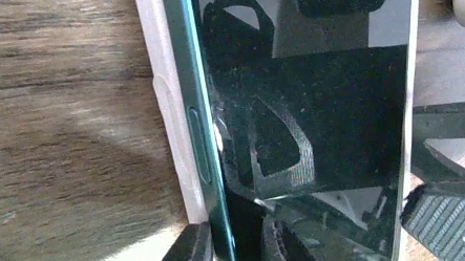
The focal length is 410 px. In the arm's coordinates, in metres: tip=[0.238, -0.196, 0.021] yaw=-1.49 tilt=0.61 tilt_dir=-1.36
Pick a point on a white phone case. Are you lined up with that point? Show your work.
White phone case: pixel (157, 41)
Spot straight below the gripper: (236, 246)
Error right in the image ~ -0.011 m
Error up in the image ~ 0.048 m
Image right, in the arm's axes = (cos(yaw), sin(yaw)) = (cos(-1.49), sin(-1.49)) = (0.081, -0.997)
Image up, in the arm's axes = (-sin(yaw), cos(yaw)) = (0.997, 0.081)
Move = error right * image right + error up * image up = -0.011 * (0.081, -0.997) + 0.048 * (0.997, 0.081) = (0.047, 0.015) m
New position = tip + move = (0.238, -0.196) + (0.047, 0.015) = (0.285, -0.181) m
Length of the move = sqrt(0.047**2 + 0.015**2) = 0.049 m
Lined up (within 0.02 m)? 0.049 >= 0.02, so no
